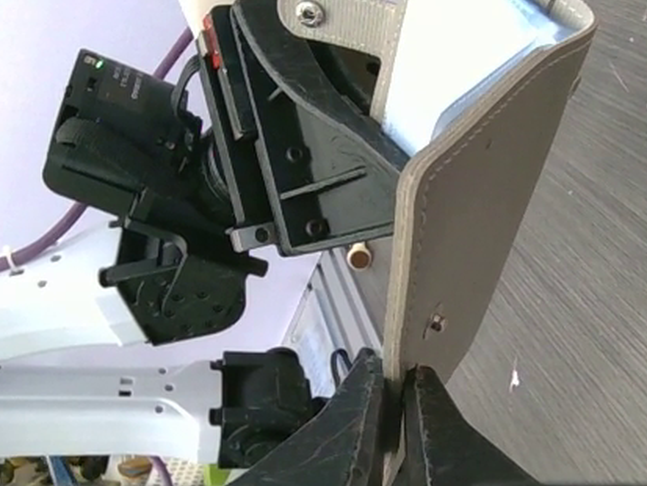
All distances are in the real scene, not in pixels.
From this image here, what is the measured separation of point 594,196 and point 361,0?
0.220 m

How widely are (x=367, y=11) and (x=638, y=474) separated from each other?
9.94 inches

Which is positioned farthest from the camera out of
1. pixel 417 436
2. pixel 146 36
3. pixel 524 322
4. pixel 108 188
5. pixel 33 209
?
pixel 33 209

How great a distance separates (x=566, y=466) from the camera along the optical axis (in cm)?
36.4

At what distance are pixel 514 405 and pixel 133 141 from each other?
27.4cm

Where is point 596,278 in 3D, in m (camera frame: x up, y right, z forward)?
(-0.020, 0.161, 0.384)

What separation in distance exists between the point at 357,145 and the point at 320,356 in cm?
53.6

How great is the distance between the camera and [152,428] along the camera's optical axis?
476 mm

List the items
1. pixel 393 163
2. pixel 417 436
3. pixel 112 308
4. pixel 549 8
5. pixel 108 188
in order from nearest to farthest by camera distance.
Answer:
pixel 417 436, pixel 549 8, pixel 393 163, pixel 108 188, pixel 112 308

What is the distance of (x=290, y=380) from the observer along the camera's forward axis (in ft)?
1.704

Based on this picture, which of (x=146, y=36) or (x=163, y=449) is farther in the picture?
(x=146, y=36)

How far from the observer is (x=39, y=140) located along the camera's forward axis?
2.288 feet

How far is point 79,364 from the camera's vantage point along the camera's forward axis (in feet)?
1.706

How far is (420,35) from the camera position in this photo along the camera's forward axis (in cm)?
20.7

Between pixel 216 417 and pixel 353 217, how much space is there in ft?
0.918

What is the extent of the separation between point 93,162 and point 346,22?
0.146 metres

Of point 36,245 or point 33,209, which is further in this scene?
point 33,209

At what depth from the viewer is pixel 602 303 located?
1.230 feet

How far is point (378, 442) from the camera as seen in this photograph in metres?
0.113

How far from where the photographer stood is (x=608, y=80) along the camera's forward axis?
0.426 meters

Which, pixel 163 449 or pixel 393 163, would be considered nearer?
pixel 393 163

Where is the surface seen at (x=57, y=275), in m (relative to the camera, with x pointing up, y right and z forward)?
(-0.019, -0.145, 0.394)

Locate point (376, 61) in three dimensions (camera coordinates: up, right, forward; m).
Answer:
(0.070, 0.022, 0.270)
